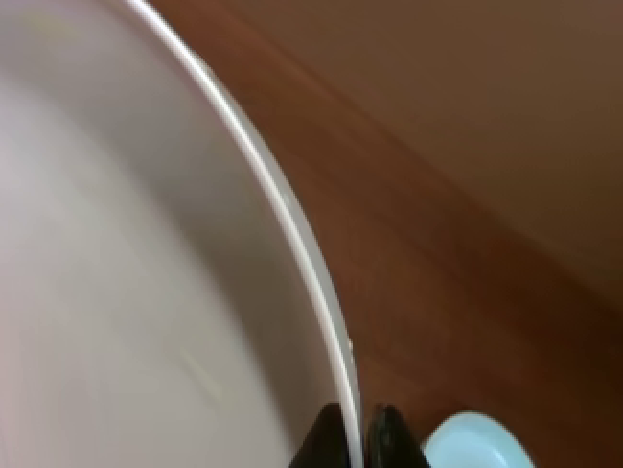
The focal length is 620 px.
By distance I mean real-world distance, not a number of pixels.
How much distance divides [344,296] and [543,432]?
10.56 inches

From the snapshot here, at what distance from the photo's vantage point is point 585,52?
48.8 centimetres

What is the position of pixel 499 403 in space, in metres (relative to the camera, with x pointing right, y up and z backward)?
(0.168, -0.151, -0.550)

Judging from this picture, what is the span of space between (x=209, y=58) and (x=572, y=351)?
0.504 m

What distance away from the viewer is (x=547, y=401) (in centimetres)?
60.9

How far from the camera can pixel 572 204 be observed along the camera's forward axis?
2.098ft

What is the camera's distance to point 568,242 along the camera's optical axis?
69.2 centimetres

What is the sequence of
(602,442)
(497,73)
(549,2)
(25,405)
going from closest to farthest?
(25,405)
(549,2)
(497,73)
(602,442)

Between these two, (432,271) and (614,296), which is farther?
(614,296)

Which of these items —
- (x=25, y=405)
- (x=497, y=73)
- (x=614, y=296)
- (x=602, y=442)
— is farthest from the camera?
(x=614, y=296)

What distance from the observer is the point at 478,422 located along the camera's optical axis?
0.488m

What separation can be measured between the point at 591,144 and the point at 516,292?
0.174 m

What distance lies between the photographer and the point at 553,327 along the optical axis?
2.216ft

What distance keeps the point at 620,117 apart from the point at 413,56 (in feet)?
0.656

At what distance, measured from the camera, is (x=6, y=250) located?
13.4 cm

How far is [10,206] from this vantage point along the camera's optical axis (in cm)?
13.1

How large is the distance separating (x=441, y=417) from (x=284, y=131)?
0.256 meters

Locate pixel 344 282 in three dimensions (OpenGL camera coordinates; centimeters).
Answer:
(2.5, -3.6, -47.1)

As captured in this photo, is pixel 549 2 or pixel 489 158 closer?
pixel 549 2

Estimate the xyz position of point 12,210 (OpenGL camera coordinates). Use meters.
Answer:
(-0.061, 0.005, -0.131)

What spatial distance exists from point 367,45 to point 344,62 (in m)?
0.026

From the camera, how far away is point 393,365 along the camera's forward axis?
0.474 meters

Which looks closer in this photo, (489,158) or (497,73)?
(497,73)
